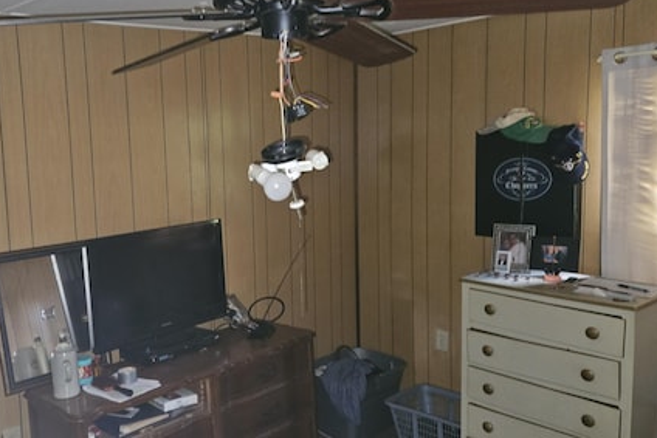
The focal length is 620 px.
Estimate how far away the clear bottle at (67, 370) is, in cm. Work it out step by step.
Endpoints: (61, 334), (67, 399)
True size ~ 24.3 cm
Size in the image = sqrt((67 - 61)**2 + (399 - 334)**2) = 65 px
Distance from the camera = focal length * true size / size in the image = 620 * 24.3 / 65 = 231.8 cm
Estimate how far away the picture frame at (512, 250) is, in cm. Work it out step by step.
Endpoints: (514, 224), (514, 272)
True size ~ 22.8 cm
Size in the image = 272 - 224 = 48 px
Distance from the camera = focal length * true size / size in the image = 620 * 22.8 / 48 = 294.5 cm
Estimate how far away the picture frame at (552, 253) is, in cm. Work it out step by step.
Endpoints: (530, 253), (579, 253)
True size ~ 22.7 cm
Size in the image = 579 - 530 = 49 px
Distance from the camera = focal length * true size / size in the image = 620 * 22.7 / 49 = 287.2 cm
